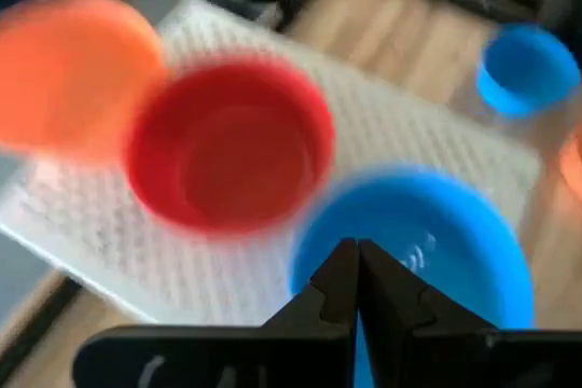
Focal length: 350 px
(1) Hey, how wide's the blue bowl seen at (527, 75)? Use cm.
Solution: Approximately 11.8cm
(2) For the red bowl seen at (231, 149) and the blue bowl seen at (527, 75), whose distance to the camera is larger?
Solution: The blue bowl
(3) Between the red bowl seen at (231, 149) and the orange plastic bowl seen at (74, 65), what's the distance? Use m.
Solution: Approximately 0.127m
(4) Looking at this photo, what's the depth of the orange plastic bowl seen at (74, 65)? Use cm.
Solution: Approximately 24.7cm
